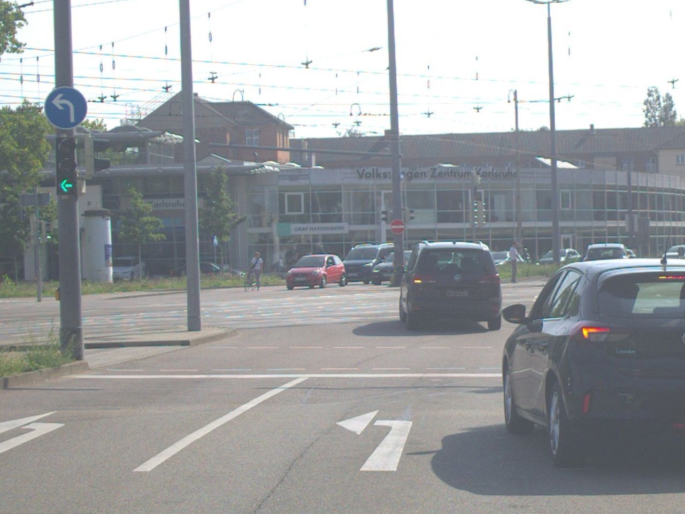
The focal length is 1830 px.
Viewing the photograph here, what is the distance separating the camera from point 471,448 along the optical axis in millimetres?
14025

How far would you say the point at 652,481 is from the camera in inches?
476

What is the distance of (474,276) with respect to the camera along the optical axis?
114ft

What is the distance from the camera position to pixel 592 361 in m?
11.6

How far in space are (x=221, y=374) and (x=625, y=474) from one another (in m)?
10.8

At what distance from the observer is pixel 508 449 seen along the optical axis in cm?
1411

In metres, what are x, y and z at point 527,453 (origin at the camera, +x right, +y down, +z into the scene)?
(1.39, 1.46, 13.68)

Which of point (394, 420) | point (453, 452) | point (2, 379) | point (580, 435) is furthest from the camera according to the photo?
point (2, 379)

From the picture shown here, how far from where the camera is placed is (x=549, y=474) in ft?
41.1

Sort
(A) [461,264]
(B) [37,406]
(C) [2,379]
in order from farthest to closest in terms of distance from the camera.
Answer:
(A) [461,264], (C) [2,379], (B) [37,406]

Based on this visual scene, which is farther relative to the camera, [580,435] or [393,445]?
[393,445]

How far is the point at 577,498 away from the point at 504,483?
0.85 m

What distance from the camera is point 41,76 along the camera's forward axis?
84.8 ft

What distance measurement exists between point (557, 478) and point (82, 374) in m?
11.6

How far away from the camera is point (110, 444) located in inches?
566

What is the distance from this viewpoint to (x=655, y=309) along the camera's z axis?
11.6 metres

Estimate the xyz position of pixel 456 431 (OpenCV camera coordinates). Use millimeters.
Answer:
(966, 1459, 15403)

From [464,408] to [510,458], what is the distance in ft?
14.6

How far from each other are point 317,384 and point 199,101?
13.4 metres

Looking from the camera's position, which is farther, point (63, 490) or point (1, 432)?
point (1, 432)

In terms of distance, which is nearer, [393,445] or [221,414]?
[393,445]

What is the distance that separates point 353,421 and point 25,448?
3280 mm

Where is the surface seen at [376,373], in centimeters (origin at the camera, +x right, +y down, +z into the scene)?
(42, 144, 2280)
